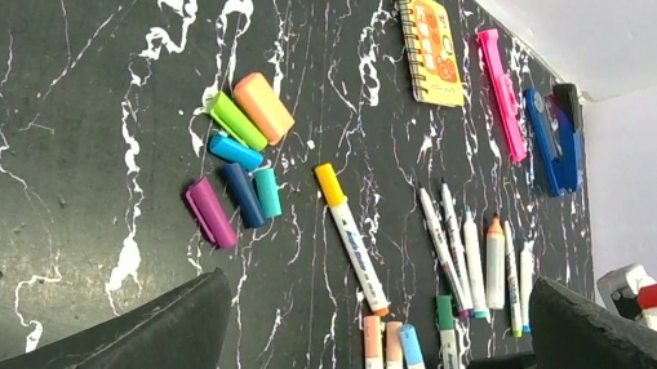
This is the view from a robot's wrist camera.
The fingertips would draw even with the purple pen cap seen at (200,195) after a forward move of 0.11 metres.
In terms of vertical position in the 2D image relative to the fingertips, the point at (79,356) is further down.
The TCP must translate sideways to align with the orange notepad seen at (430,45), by 0.05 metres to the right.
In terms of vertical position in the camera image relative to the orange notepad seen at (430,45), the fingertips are further down.
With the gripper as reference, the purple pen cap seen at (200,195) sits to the left.
